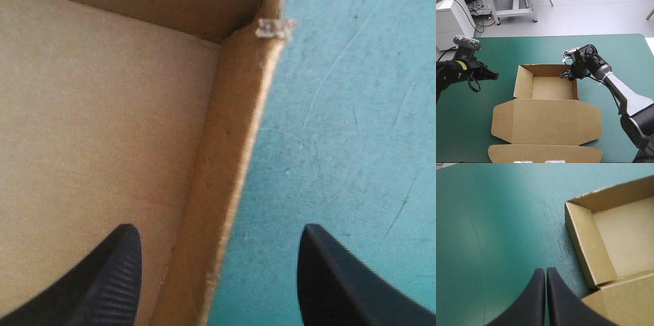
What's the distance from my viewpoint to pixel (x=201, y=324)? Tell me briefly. The depth is 14.2cm.
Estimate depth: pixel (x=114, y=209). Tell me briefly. Pixel (x=114, y=209) sits about 22.9cm away.
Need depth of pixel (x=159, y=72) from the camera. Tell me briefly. Close to 22.3cm.
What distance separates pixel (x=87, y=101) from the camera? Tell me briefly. I'd estimate 22.2cm.
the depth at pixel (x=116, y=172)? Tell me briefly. I'd estimate 22.7cm.
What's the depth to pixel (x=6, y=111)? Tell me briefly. The camera is 22.0cm from pixel (x=6, y=111).
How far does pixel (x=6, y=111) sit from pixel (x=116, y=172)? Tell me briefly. approx 6.4cm
